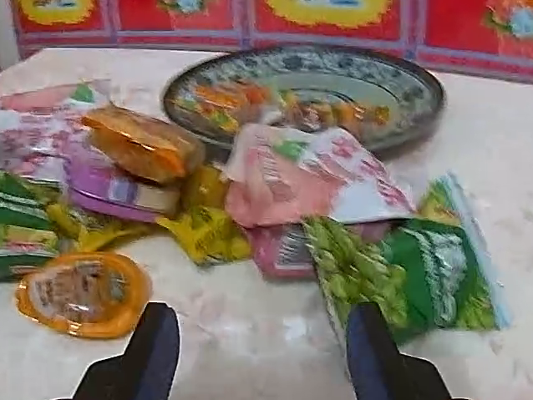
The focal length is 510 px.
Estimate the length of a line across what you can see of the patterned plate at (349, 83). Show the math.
Real span ≈ 17.2 cm
Edge pixels: (163, 101), (443, 98)
Apparent span = √((443 - 163)² + (101 - 98)²) = 280 px
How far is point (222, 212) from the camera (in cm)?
20.1
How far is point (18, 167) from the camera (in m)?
0.254
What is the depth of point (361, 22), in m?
0.404
